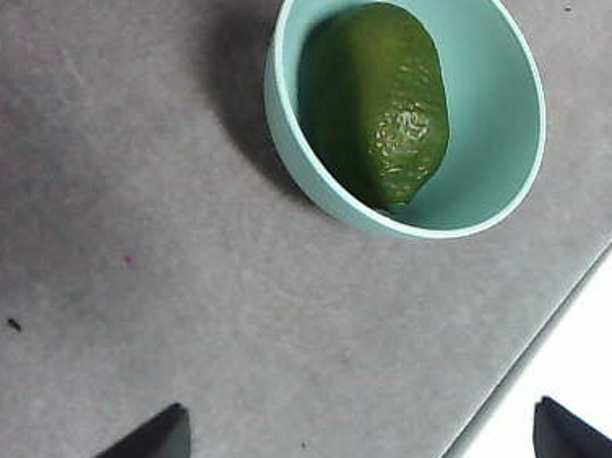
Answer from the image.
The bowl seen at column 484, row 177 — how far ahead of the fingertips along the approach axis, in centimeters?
Approximately 20 cm.

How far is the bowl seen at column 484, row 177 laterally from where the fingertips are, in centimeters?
Something like 5 cm right.

